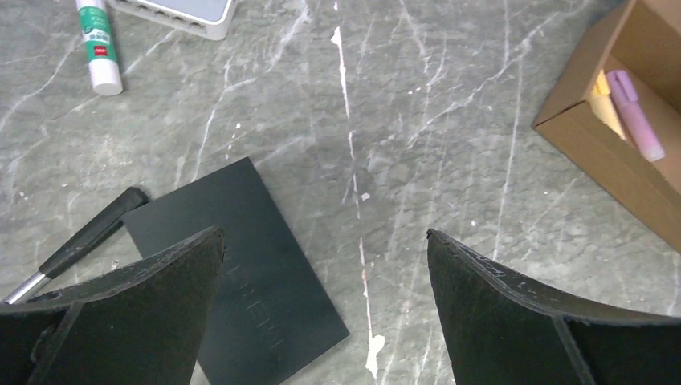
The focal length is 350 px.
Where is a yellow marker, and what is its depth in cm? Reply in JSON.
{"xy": [601, 98], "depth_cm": 39.6}
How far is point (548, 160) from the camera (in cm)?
37.6
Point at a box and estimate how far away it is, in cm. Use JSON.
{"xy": [630, 42], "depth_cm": 42.0}
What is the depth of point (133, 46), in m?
0.295
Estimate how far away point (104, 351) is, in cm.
7.3
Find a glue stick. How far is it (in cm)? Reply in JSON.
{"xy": [105, 75], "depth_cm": 26.6}
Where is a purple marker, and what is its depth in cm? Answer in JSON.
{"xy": [622, 91], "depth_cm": 40.6}
